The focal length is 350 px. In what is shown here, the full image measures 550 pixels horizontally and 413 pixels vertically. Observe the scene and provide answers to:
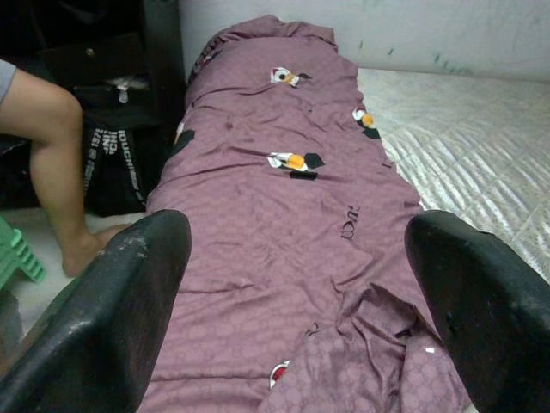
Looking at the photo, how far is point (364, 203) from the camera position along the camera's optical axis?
2.169ft

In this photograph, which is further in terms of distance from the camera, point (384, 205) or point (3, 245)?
point (3, 245)

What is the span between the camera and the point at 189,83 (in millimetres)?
1206

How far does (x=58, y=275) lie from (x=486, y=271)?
3.700 ft

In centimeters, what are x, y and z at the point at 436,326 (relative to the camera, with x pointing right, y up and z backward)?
(4.1, -3.1, -8.9)

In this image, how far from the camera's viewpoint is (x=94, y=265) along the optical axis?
66 millimetres

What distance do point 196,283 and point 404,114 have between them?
818mm

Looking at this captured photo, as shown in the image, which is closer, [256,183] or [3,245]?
[256,183]

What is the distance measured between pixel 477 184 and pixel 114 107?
3.300ft

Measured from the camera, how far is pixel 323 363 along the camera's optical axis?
1.267ft

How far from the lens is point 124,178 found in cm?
108.8

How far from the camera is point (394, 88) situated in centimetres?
119.6

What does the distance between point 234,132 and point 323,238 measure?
14.80 inches

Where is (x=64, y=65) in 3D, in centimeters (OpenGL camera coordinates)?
(-59.1, 39.2, -96.2)

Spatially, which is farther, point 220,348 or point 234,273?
point 234,273

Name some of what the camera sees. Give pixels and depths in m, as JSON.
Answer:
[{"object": "blanket", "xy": [283, 199], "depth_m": 0.661}]

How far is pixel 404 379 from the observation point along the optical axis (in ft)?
1.184

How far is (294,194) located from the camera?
2.207ft
